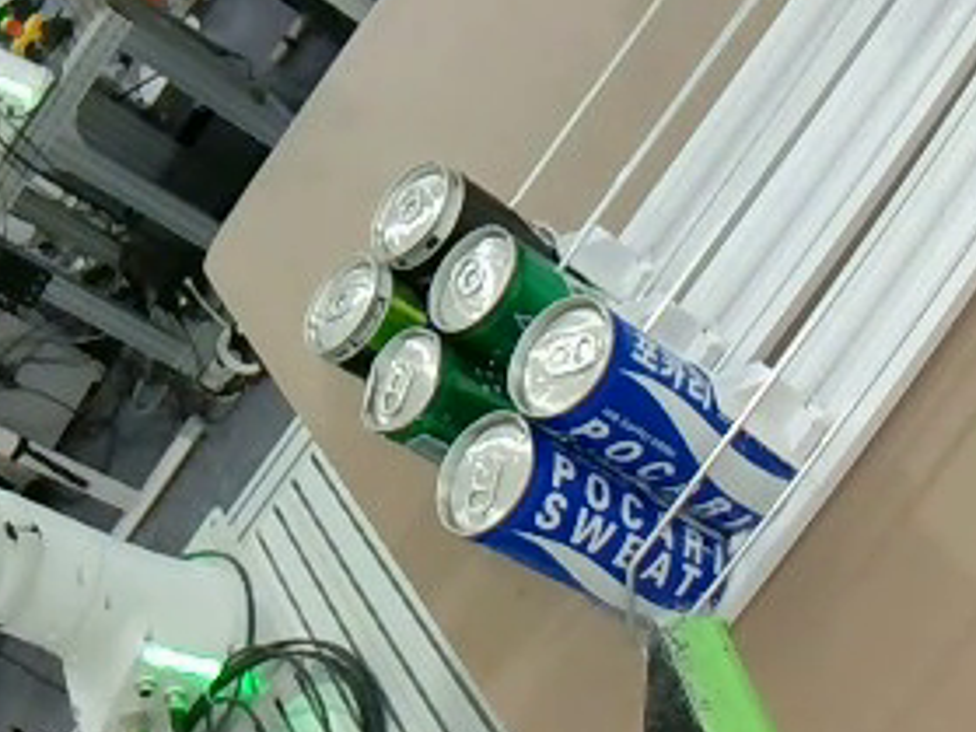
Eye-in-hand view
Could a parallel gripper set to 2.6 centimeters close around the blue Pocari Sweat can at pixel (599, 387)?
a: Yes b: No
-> b
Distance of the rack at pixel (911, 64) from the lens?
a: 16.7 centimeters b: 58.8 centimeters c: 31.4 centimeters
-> b
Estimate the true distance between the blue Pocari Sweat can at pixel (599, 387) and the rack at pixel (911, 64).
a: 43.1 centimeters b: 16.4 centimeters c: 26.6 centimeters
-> c
